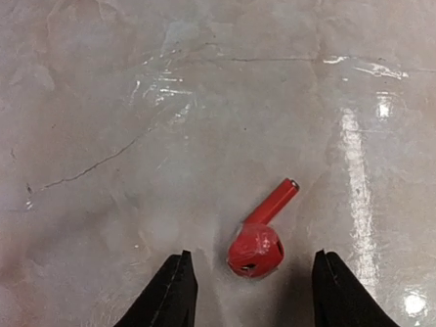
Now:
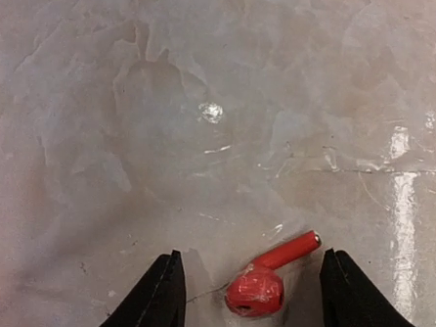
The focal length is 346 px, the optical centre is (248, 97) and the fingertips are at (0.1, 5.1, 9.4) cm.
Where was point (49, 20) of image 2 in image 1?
out of view
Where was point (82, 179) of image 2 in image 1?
[18, 87]
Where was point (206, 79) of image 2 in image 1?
[118, 6]
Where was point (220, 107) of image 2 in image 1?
[125, 22]
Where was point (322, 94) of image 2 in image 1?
[208, 8]
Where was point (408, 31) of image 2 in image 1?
out of view
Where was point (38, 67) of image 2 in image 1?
out of view
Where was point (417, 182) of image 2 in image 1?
[290, 67]
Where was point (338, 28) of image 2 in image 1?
out of view
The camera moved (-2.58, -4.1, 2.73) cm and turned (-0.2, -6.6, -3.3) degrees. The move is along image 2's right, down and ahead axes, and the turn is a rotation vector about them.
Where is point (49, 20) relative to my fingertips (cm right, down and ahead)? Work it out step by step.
Same point in image 1: out of view, so can't triangulate
Depth by eye ~ 16.2 cm
Right of the camera ~ -10.7 cm
Down from the camera ~ -4.2 cm
Offset = (right, down, depth) - fingertips = (-10.7, -4.2, 16.2) - (0.1, 5.1, 9.4) = (-10.8, -9.3, 6.8) cm
Between the fingers? no
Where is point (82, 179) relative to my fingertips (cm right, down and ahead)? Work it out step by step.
Same point in image 1: (18, 87)
Lens distortion: too large to triangulate
Depth by eye ~ 11.6 cm
Right of the camera ~ -6.2 cm
Down from the camera ~ 3.0 cm
Offset = (right, down, depth) - fingertips = (-6.2, 3.0, 11.6) - (0.1, 5.1, 9.4) = (-6.3, -2.1, 2.2) cm
Between the fingers? no
